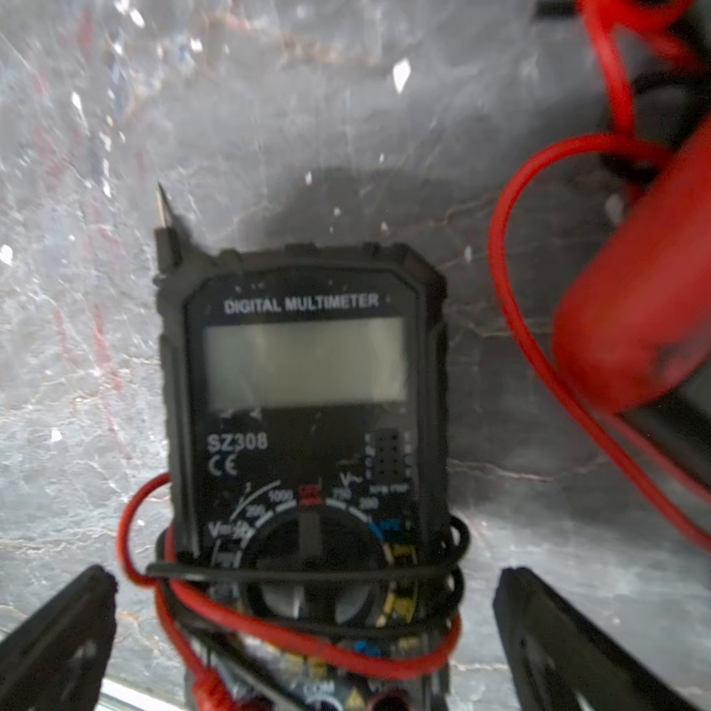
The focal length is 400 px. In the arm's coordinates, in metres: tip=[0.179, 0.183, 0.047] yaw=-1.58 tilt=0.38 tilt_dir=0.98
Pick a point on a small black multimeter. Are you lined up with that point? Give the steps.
Small black multimeter: at (301, 369)
Where the gripper would land: (316, 583)
Gap right in the picture ≈ -0.004 m
Gap up in the picture ≈ 0.049 m
Picture right, in the arm's axes = (cos(yaw), sin(yaw)) = (cos(-1.58), sin(-1.58)) = (-0.009, -1.000)
Picture up, in the arm's axes = (-sin(yaw), cos(yaw)) = (1.000, -0.009)
Move = gap right × picture right + gap up × picture up = -0.004 × (-0.009, -1.000) + 0.049 × (1.000, -0.009) = (0.049, 0.004) m
Goal = tip + move = (0.179, 0.183) + (0.049, 0.004) = (0.228, 0.187) m
Length of the move = √(0.049² + 0.004²) = 0.049 m
Lined up (within 0.02 m)? 0.049 ≥ 0.02, so no
